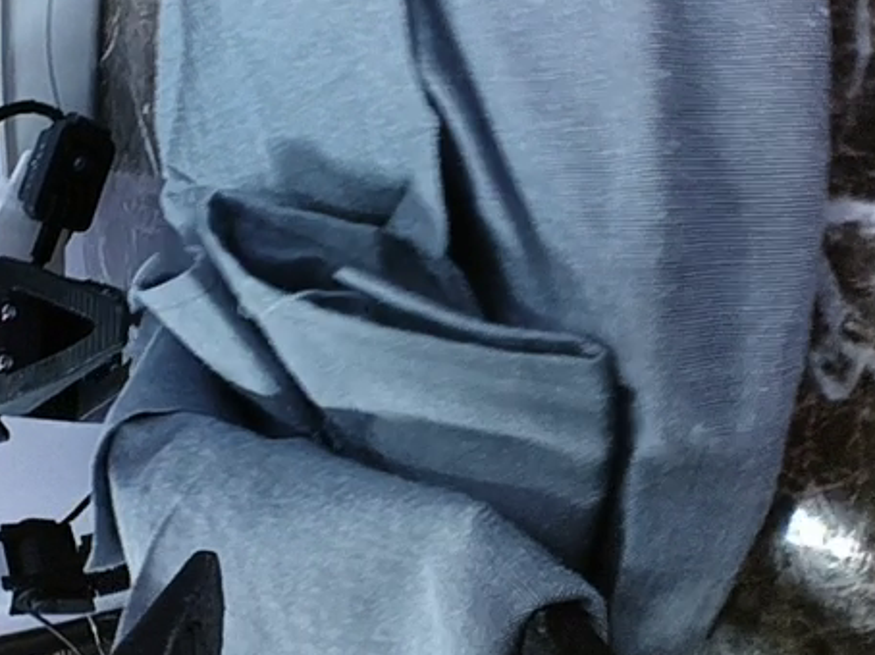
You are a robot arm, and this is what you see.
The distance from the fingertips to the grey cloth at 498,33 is 3.5 in.
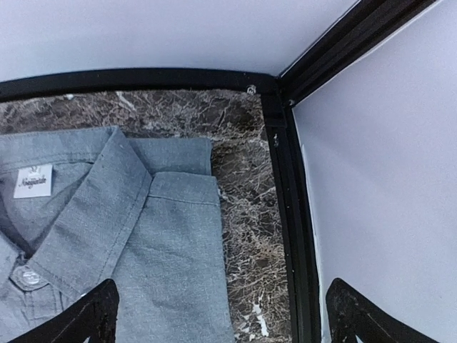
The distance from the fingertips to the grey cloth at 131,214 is 3.4 in.
